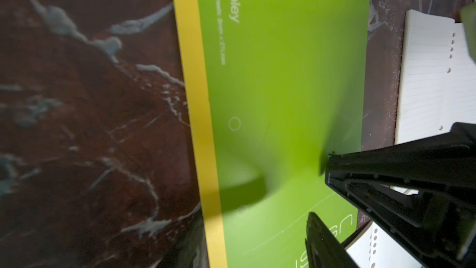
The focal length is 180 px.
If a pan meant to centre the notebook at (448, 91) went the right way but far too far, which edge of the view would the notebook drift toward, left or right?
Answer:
left
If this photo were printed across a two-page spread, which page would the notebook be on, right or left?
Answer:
right
